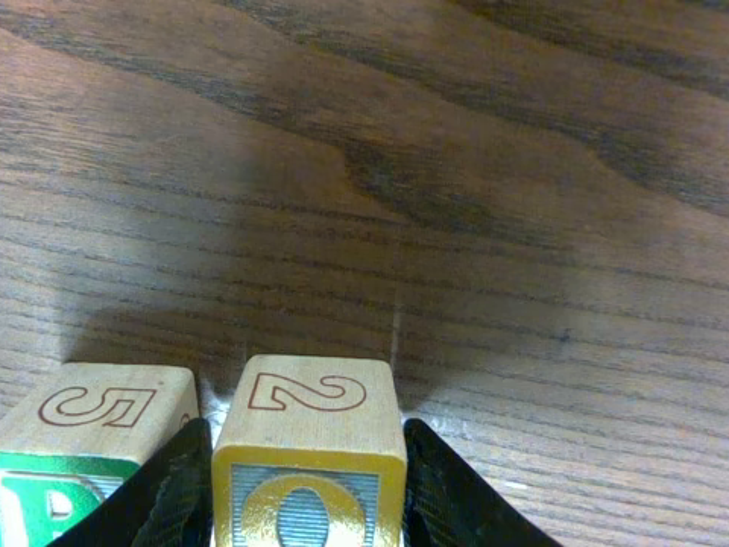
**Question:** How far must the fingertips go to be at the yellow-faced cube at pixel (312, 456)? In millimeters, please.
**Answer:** 22 mm

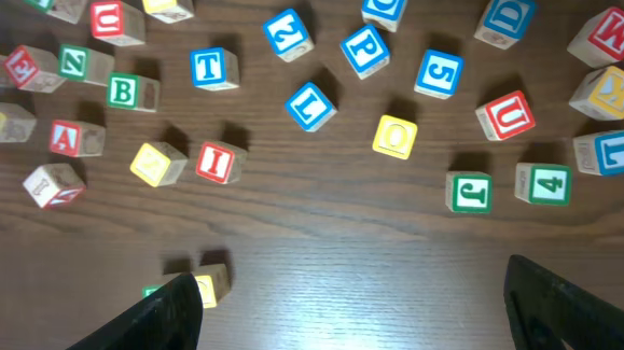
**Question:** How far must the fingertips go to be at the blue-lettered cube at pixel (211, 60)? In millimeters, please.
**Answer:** 261 mm

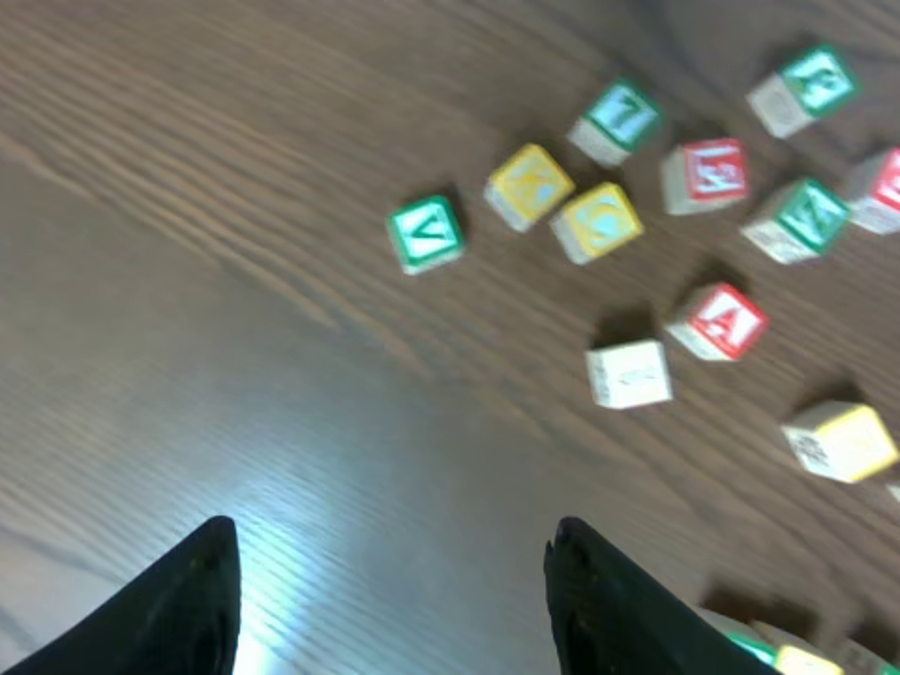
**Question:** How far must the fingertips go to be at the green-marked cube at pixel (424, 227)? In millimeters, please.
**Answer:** 238 mm

